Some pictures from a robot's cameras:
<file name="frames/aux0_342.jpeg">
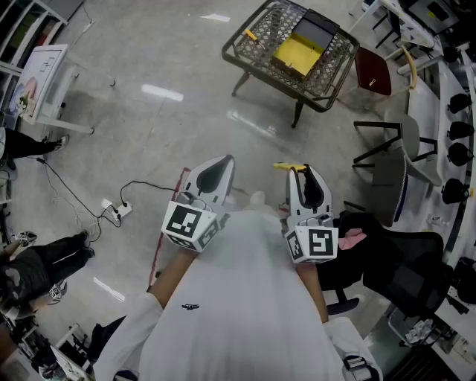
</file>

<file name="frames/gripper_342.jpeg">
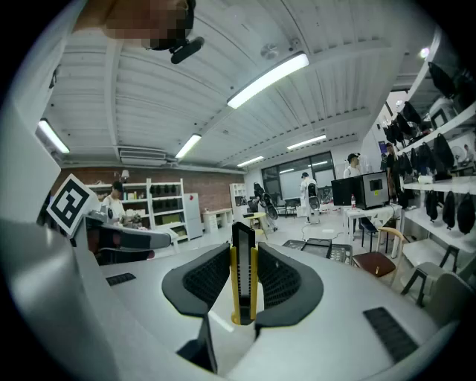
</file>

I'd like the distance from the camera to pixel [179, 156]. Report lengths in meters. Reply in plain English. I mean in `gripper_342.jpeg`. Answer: Approximately 2.76 m.
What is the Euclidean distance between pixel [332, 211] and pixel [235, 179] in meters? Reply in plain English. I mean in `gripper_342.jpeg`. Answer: It comes to 4.67 m.
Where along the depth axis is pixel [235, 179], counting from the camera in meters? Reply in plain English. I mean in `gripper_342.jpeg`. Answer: Close to 5.97 m.
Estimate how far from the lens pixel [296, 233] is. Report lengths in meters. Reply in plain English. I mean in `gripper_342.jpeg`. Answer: Close to 2.76 m.
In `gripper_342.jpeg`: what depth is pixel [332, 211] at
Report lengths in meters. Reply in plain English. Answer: That's 3.49 m.
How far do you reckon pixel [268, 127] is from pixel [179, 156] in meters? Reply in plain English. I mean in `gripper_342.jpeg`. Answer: Around 2.53 m, point to point.
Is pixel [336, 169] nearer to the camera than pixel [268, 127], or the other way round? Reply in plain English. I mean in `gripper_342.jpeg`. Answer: Should be pixel [268, 127].
